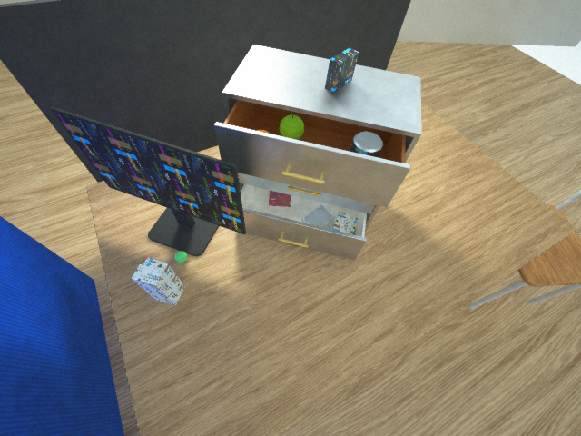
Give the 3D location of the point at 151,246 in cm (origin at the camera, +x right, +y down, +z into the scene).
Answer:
(-49.5, 10.2, 99.4)

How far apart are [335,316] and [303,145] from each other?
1.858 feet

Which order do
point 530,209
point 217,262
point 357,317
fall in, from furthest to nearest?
point 530,209, point 217,262, point 357,317

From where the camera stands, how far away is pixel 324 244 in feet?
3.152

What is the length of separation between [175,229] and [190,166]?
0.412 m

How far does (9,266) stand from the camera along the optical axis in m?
0.988

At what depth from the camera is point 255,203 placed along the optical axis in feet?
3.626

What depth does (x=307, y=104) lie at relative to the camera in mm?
679

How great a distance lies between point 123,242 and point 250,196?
18.92 inches

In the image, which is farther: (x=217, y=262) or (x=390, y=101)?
(x=217, y=262)

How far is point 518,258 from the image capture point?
3.495 ft

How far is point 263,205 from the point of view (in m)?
1.103

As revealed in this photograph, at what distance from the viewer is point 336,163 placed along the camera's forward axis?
644 mm

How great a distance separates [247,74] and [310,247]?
58.2 centimetres

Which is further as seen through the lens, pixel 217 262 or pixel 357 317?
pixel 217 262

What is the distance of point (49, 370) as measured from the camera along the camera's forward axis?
968 millimetres

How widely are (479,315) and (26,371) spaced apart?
82.25 inches

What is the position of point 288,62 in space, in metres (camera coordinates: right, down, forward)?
(-0.006, -0.432, 0.778)

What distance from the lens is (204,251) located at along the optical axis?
99.8cm

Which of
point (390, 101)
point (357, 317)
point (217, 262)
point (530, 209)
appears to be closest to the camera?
point (390, 101)

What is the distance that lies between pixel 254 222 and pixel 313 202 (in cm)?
28.8

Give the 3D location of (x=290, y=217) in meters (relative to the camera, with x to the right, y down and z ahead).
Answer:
(0.002, -0.002, 1.081)
